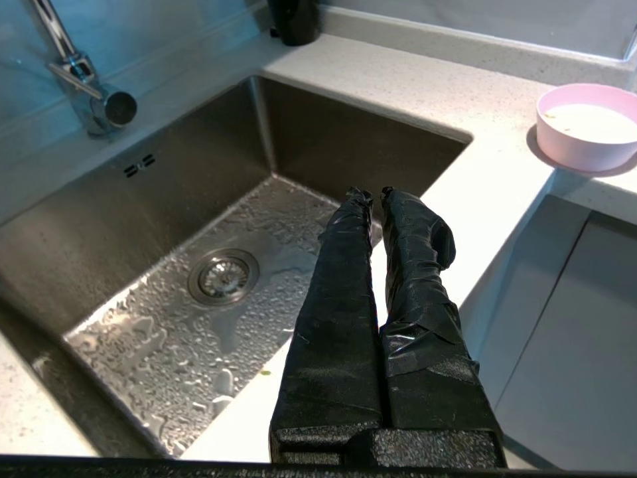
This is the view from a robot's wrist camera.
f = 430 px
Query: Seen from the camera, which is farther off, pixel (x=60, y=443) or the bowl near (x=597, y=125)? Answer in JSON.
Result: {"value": "bowl near (x=597, y=125)"}
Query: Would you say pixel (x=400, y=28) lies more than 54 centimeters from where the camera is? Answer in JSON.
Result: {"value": true}
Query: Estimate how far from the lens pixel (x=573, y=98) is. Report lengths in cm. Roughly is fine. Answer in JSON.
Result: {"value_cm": 50}
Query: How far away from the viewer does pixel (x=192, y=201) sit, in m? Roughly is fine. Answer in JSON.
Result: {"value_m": 0.72}
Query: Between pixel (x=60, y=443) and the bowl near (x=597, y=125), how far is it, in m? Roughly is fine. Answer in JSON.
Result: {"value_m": 0.60}
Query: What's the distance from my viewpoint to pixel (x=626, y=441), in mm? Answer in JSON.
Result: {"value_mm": 710}
